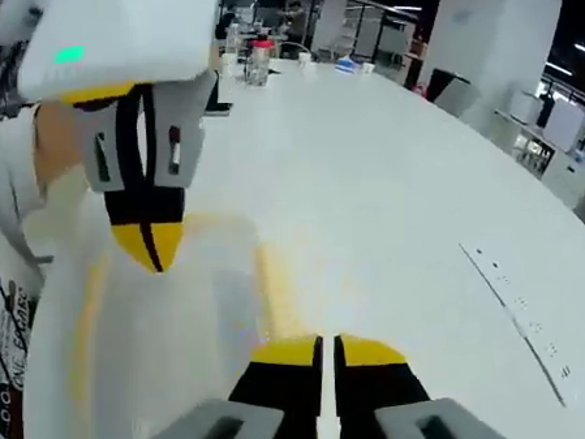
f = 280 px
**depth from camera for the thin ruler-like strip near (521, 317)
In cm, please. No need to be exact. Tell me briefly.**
Close to 26 cm.

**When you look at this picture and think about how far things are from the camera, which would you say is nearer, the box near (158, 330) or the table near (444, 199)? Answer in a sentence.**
That would be the box.

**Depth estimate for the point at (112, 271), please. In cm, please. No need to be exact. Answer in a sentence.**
That's 27 cm.

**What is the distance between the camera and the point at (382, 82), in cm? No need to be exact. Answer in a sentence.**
The depth is 138 cm.

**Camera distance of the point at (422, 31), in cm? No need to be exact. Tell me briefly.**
Roughly 275 cm.

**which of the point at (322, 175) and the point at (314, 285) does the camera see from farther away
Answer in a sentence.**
It would be the point at (322, 175).

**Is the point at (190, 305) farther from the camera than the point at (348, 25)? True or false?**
False.

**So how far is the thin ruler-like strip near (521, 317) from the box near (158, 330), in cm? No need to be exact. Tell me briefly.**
Straight line: 44 cm.

